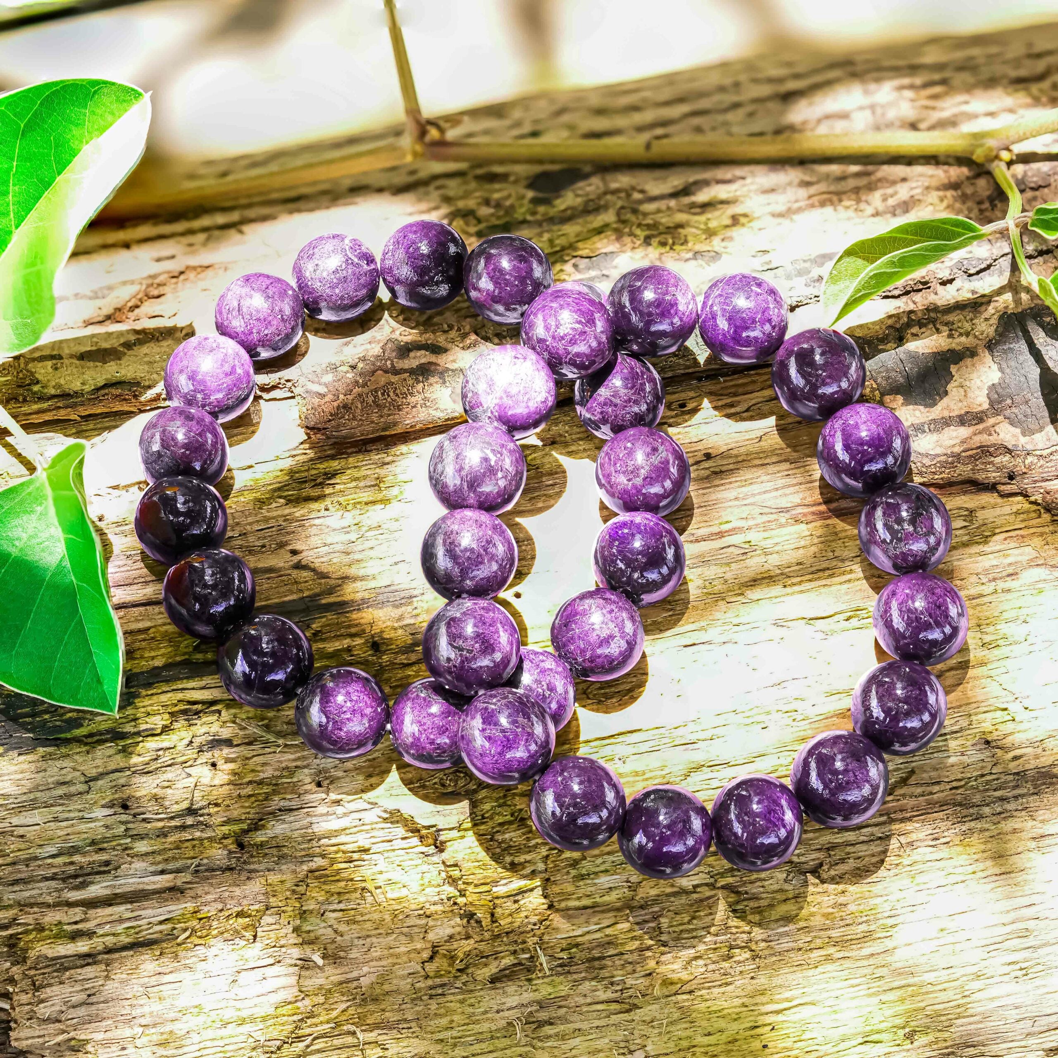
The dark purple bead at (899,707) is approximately 10 mm in width.
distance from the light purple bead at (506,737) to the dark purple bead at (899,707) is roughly 44 mm
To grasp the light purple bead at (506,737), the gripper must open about 11 mm.
